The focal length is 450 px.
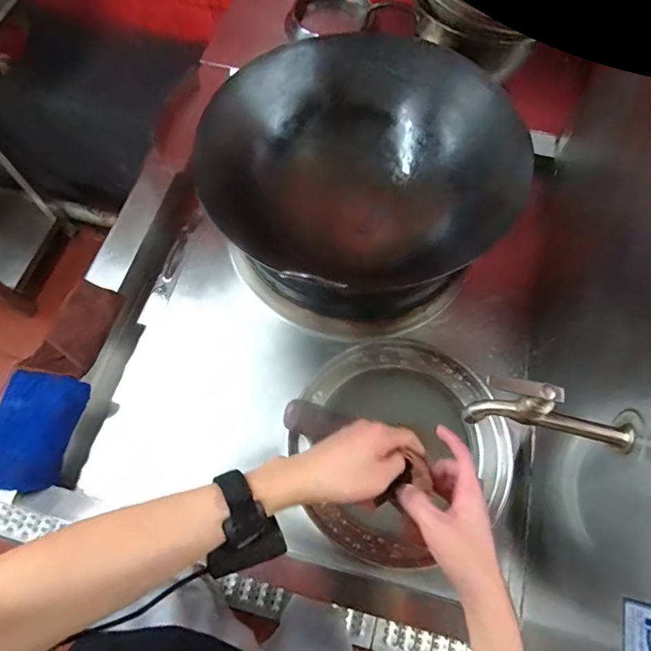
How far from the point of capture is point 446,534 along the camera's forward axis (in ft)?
1.384

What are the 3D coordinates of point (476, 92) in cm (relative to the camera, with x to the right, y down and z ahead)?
(23.8, -36.6, 70.6)

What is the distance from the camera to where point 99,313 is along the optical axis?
0.716 metres

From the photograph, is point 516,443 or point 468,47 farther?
point 468,47

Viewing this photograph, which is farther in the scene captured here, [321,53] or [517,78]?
[517,78]

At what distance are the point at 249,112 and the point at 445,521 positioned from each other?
0.654m

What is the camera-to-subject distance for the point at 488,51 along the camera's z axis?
0.874 m

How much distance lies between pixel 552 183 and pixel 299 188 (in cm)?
51.5

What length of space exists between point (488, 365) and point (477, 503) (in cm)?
37.0

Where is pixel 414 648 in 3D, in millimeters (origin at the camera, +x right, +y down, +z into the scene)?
(251, 914, 1268)

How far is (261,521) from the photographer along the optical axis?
0.374 meters

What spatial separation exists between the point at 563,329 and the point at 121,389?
75.7cm

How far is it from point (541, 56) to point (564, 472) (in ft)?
2.474

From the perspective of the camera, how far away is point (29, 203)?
1.727m

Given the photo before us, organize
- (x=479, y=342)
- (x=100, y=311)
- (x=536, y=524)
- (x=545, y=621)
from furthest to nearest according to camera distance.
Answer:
(x=479, y=342) > (x=100, y=311) > (x=536, y=524) > (x=545, y=621)

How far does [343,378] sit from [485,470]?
0.247 meters

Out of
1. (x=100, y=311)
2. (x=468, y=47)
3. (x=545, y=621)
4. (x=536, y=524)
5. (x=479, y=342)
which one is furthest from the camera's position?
(x=468, y=47)

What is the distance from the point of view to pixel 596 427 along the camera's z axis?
1.463 feet

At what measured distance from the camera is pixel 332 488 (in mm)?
404

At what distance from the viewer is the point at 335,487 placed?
0.405 meters

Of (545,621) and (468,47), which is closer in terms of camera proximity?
(545,621)

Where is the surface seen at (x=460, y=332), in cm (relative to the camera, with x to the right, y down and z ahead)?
(24.1, 1.2, 80.1)

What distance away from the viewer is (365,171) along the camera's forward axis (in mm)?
799
